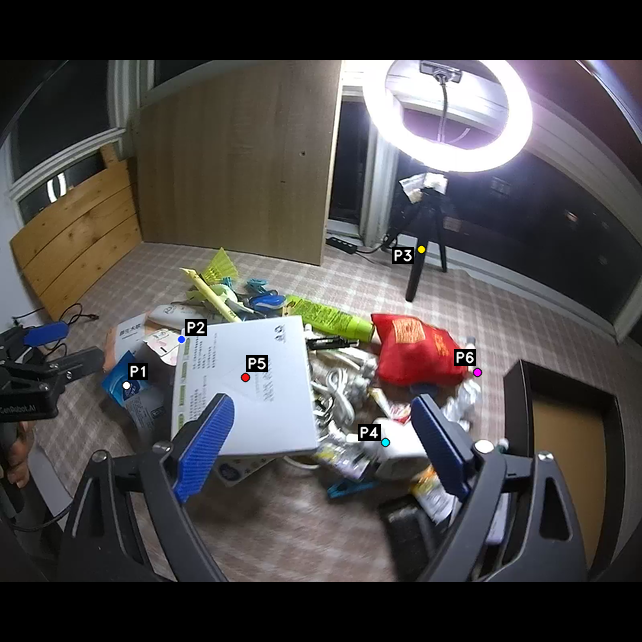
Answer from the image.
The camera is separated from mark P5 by 183 mm.
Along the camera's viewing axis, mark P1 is 232 mm out.
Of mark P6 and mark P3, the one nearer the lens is mark P6.
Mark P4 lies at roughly 193 mm from the camera.
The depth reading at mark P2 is 204 mm.
